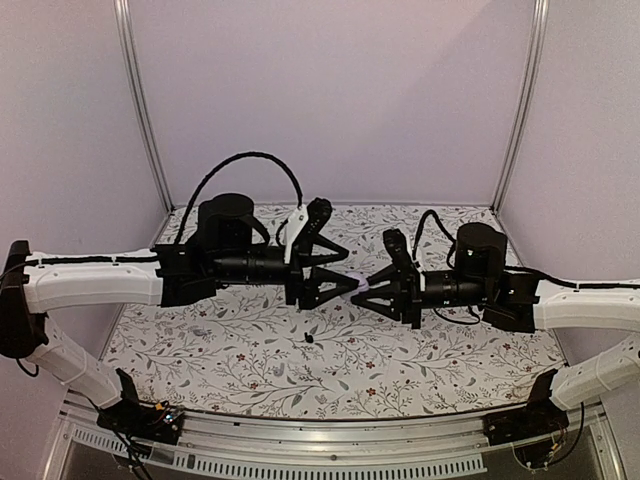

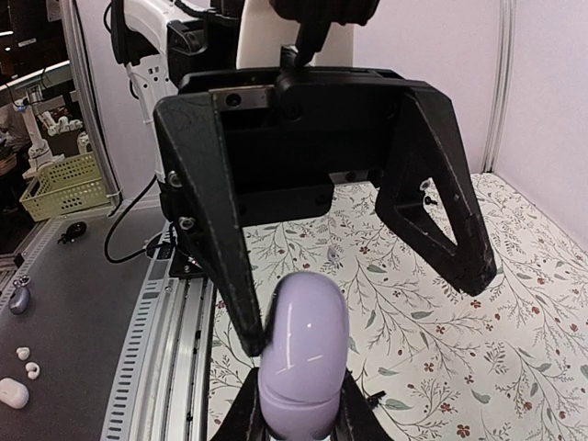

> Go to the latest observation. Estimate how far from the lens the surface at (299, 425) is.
Its depth is about 62 millimetres.
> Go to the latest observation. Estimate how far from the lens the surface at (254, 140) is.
122 millimetres, roughly.
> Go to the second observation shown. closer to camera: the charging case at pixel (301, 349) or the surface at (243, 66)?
The nearer one is the charging case at pixel (301, 349).
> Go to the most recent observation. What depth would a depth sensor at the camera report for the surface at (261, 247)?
Looks like 546 millimetres.
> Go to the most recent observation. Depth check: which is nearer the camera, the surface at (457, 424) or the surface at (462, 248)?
Should be the surface at (462, 248).
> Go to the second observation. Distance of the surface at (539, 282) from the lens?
Somewhere near 405 millimetres.
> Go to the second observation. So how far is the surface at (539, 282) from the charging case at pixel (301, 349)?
That's roughly 534 millimetres.
